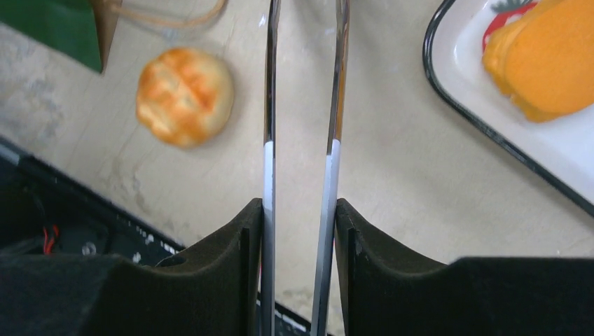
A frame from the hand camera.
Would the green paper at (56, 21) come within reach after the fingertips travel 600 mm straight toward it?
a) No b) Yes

b) Yes

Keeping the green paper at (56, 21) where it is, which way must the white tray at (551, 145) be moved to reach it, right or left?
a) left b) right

a) left

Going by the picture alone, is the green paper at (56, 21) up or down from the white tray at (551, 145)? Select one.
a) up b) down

a) up

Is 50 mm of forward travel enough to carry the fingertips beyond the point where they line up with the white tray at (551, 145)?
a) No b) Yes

a) No

